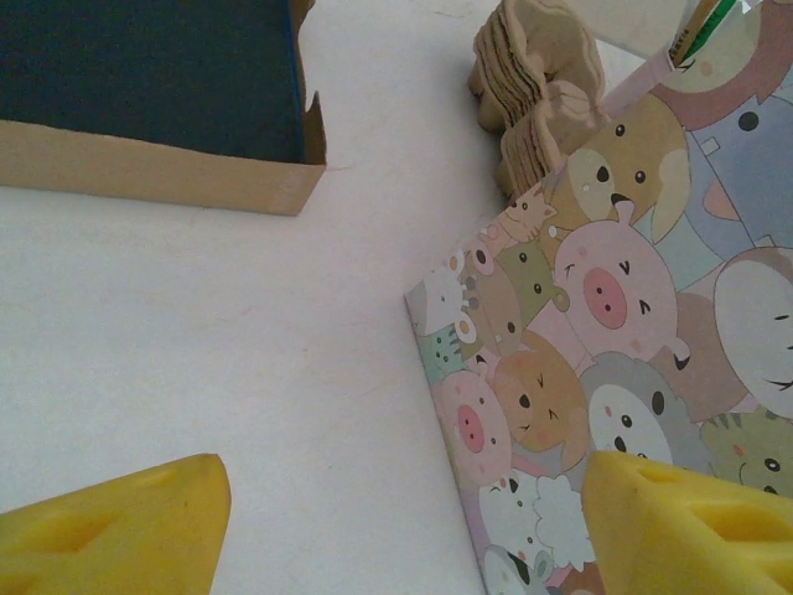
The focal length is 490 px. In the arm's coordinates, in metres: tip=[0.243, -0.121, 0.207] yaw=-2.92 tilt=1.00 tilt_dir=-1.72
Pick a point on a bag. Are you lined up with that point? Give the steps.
Bag: at (595, 322)
Where the gripper would land, going straight down: (222, 512)
Offset right in the picture: about 0.122 m
Offset up in the picture: about 0.073 m
Picture right, in the arm's axes = (cos(yaw), sin(yaw)) = (cos(-2.92), sin(-2.92)) = (-0.976, -0.220)
Picture up, in the arm's axes = (-sin(yaw), cos(yaw)) = (0.220, -0.976)
Move = offset right * picture right + offset up * picture up = 0.122 * (-0.976, -0.220) + 0.073 * (0.220, -0.976) = (-0.103, -0.098) m
Goal = tip + move = (0.243, -0.121) + (-0.103, -0.098) = (0.140, -0.219) m
Length of the move = sqrt((-0.103)^2 + (-0.098)^2) = 0.142 m
Lined up (within 0.02 m)? 0.142 >= 0.02, so no
